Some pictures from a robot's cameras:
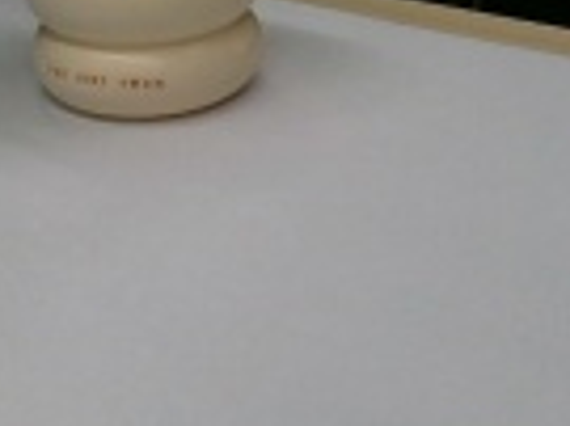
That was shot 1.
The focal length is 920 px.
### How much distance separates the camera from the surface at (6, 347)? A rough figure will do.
Roughly 258 mm.

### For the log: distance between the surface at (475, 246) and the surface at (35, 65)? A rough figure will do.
Roughly 213 mm.

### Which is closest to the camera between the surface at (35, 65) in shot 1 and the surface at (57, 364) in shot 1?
The surface at (57, 364) in shot 1.

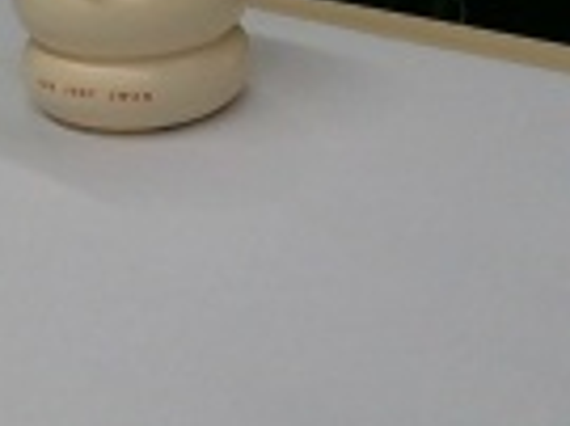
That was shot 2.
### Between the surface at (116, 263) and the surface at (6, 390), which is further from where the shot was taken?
The surface at (116, 263).

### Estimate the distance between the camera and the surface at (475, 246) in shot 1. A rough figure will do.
Roughly 306 mm.

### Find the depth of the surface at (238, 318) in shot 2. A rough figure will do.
Roughly 278 mm.

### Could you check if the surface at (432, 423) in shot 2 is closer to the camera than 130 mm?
No.

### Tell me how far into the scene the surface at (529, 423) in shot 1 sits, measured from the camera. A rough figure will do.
Roughly 236 mm.

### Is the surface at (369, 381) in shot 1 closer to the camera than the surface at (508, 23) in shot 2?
Yes.

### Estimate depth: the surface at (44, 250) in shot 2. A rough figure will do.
Roughly 309 mm.

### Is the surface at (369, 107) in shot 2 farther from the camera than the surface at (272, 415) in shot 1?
Yes.

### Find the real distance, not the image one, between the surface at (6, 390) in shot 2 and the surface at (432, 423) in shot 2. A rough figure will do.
Roughly 115 mm.

